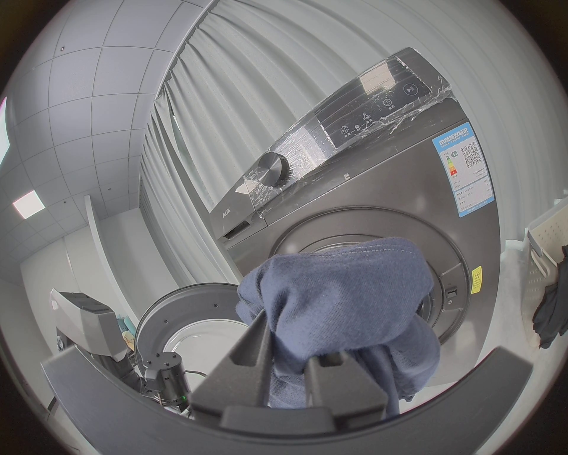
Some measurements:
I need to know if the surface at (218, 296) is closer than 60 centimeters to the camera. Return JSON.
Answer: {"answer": true}
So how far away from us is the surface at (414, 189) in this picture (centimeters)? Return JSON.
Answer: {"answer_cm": 16.4}
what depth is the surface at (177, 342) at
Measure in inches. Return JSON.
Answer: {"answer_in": 10.3}
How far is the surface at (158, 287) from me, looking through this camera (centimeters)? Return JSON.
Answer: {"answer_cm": 307.2}
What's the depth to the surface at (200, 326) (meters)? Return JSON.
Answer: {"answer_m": 0.295}
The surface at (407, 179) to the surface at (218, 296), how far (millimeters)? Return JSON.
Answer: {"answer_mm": 425}
